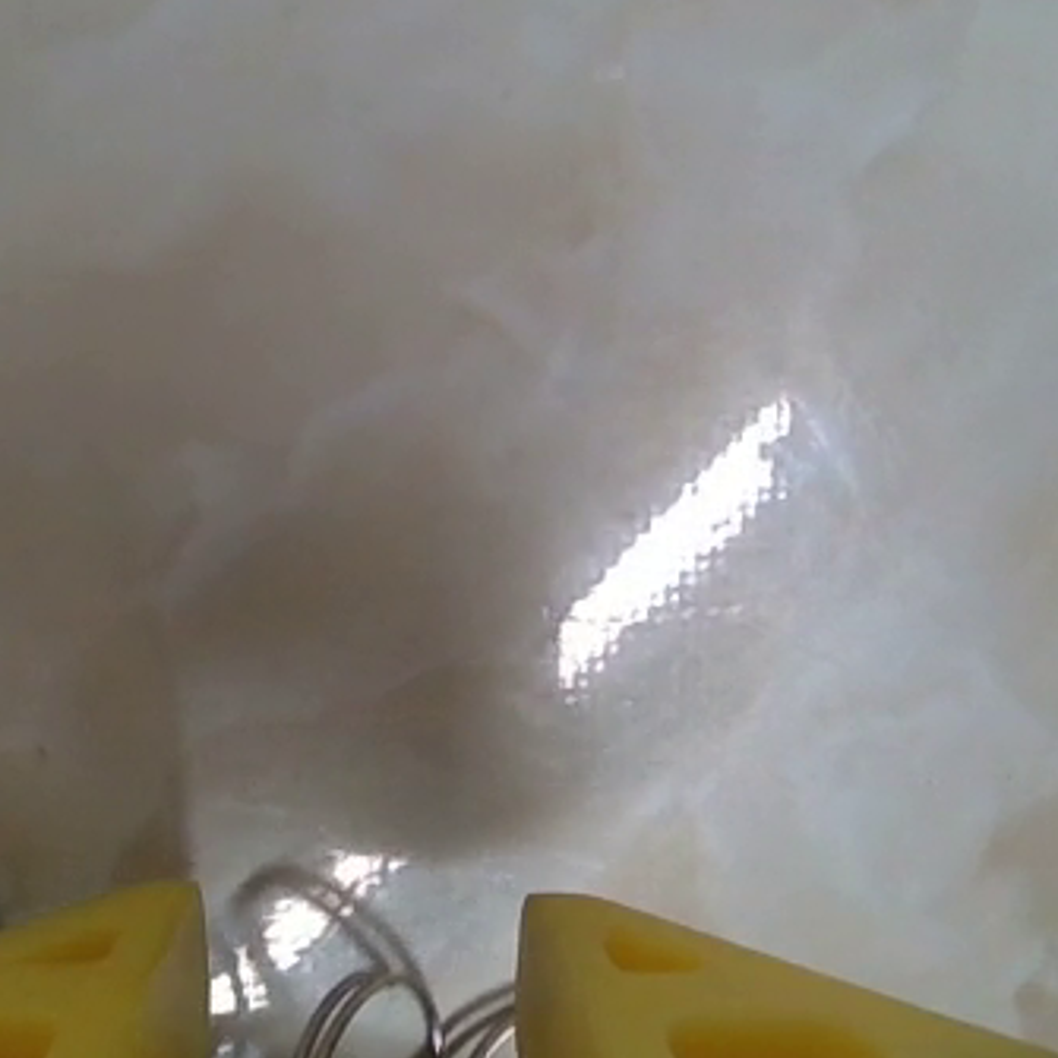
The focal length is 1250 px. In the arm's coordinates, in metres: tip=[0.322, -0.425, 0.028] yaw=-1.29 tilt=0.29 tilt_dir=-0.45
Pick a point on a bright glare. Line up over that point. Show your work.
Bright glare: at (715, 506)
Going straight down, the gripper lands at: (344, 885)
Error right in the picture ~ 0.029 m
Error up in the picture ~ 0.031 m
Picture right, in the arm's axes = (cos(yaw), sin(yaw)) = (cos(-1.29), sin(-1.29)) = (0.277, -0.961)
Picture up, in the arm's axes = (-sin(yaw), cos(yaw)) = (0.961, 0.277)
Move = error right * picture right + error up * picture up = 0.029 * (0.277, -0.961) + 0.031 * (0.961, 0.277) = (0.038, -0.019) m
New position = tip + move = (0.322, -0.425) + (0.038, -0.019) = (0.360, -0.444) m
Length of the move = sqrt(0.038**2 + (-0.019)**2) = 0.042 m
Lined up to begin with (within 0.02 m)? 0.042 >= 0.02, so no
